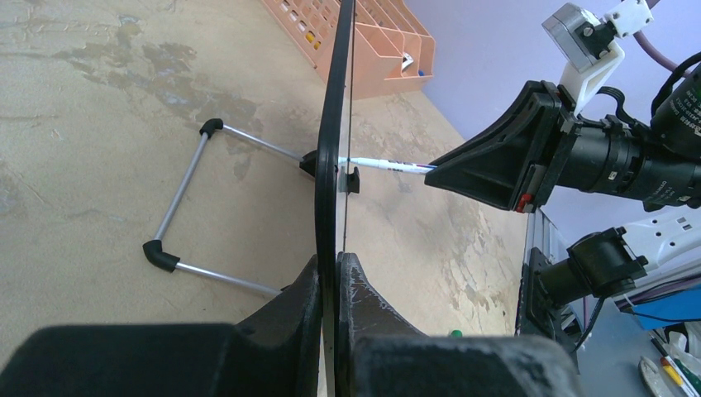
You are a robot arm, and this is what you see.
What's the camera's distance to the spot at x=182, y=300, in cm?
23.5cm.
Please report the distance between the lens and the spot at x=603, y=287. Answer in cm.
50.0cm.
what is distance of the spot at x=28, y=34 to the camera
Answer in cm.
26.9cm.
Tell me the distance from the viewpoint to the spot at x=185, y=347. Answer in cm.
3.2cm.
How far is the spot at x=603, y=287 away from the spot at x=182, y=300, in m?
0.540m.
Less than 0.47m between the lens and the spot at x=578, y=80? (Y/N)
Y.
